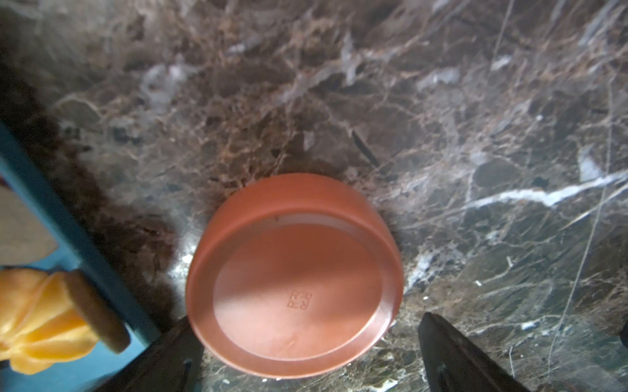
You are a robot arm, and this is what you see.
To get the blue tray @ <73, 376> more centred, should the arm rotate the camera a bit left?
yes

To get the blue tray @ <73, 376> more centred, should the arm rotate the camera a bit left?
yes

